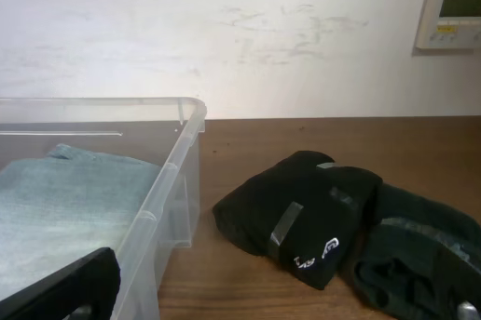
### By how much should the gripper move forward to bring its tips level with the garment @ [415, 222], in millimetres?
178

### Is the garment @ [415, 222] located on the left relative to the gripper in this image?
No.

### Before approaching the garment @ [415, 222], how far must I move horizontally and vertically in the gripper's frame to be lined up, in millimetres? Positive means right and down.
155, 120

